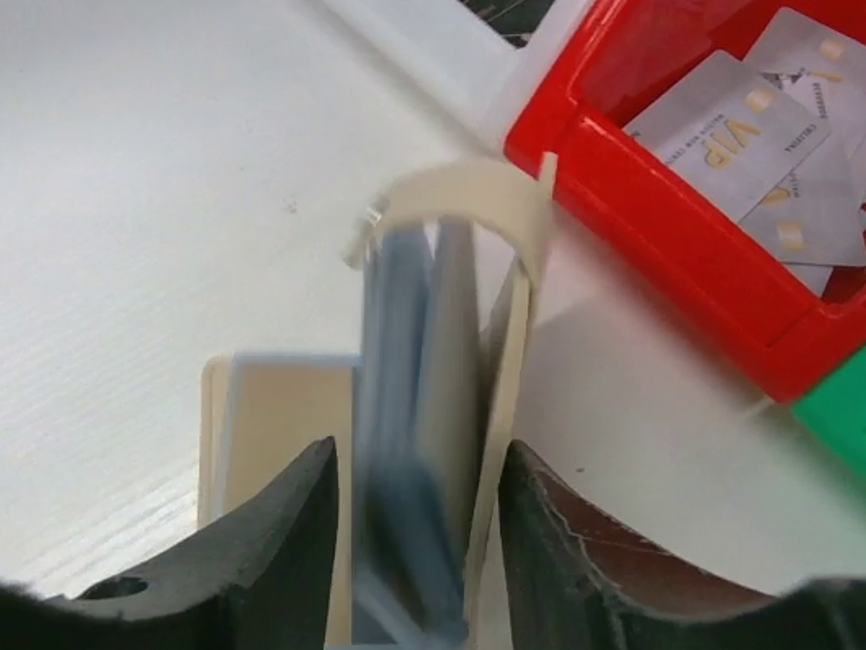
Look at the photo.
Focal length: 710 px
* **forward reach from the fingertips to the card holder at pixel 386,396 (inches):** 0.3
